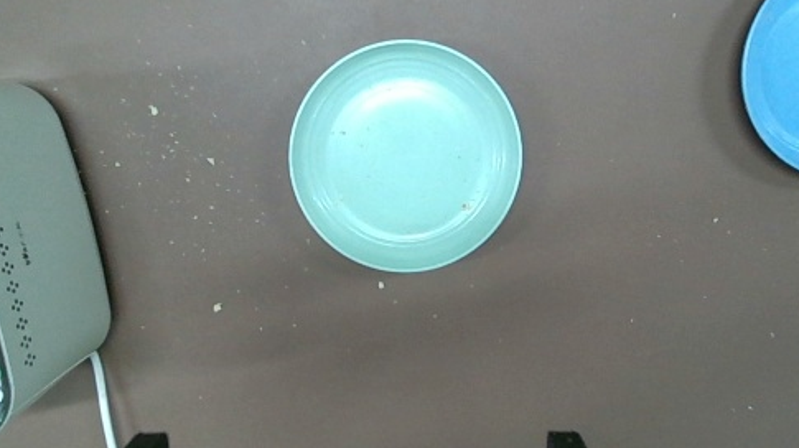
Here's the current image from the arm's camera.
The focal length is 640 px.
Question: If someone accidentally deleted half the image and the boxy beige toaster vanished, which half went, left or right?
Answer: Left.

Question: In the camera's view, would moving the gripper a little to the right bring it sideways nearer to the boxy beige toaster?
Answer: No.

